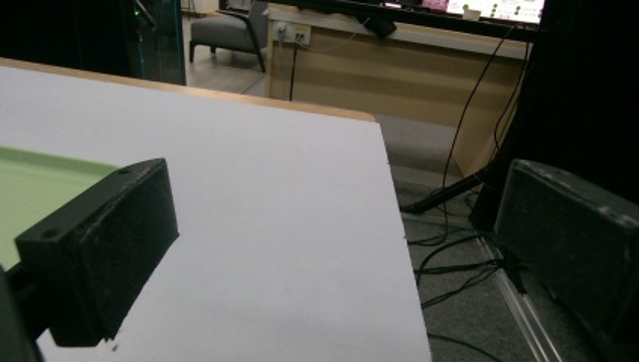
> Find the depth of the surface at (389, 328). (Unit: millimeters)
Estimated at 173 mm.
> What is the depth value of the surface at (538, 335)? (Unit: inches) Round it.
Maybe 39 in.
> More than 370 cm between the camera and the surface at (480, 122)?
no
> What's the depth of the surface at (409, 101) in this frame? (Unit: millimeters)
Roughly 1531 mm from the viewpoint.
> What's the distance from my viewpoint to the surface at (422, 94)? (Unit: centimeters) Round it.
Around 150 cm.
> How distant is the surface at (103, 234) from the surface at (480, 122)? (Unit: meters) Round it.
They're about 1.69 m apart.
